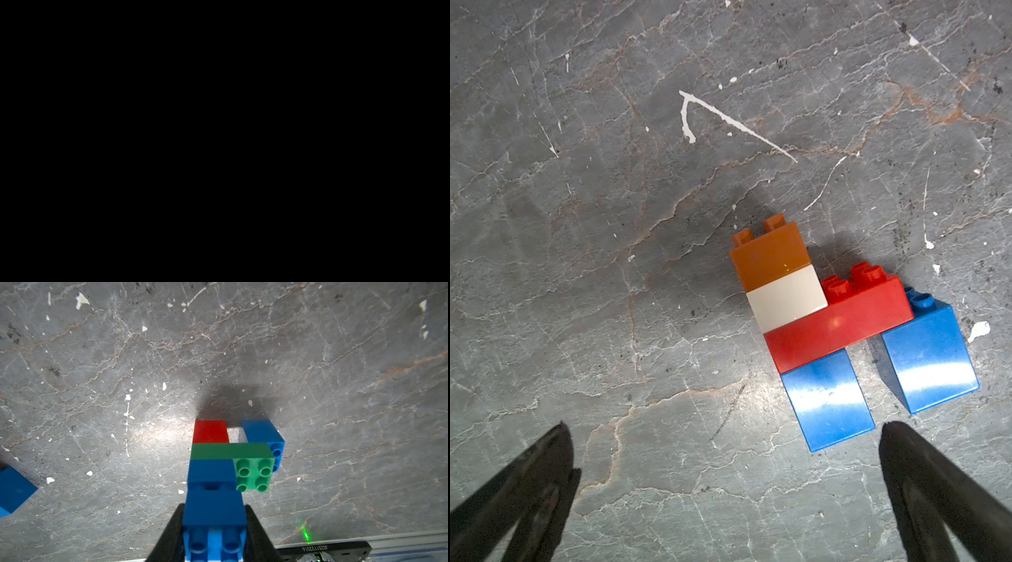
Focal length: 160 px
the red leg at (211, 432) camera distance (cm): 15
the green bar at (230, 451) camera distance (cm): 12
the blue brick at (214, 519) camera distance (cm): 7
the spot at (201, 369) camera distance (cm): 14
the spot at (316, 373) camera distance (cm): 15
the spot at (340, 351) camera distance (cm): 14
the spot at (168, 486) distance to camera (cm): 21
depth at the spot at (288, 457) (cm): 19
